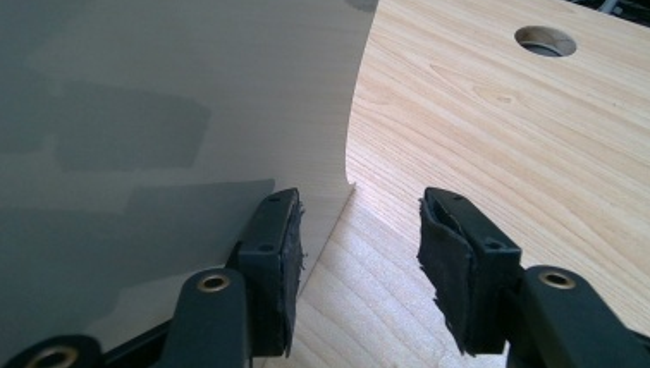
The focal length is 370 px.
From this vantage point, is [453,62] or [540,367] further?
[453,62]

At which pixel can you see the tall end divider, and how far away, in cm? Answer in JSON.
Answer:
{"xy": [136, 131], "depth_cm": 7.9}

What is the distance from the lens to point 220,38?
0.084m

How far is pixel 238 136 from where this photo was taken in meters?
0.102

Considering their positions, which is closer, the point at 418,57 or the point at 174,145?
the point at 174,145

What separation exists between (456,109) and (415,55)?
68 mm

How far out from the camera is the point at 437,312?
0.556 ft

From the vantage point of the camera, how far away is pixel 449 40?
1.027ft

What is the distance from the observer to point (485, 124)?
24.8cm

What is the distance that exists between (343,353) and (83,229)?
0.118 metres

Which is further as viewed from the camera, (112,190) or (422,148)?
(422,148)

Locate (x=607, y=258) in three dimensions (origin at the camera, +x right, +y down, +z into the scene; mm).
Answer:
(144, 38, 186)

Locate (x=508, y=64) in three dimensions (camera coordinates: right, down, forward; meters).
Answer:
(0.143, -0.093, 0.291)

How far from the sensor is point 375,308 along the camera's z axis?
17.1 cm

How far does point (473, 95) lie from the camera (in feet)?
0.875

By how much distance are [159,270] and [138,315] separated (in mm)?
12

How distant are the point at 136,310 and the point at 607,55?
0.369 m

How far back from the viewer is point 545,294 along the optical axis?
63 millimetres
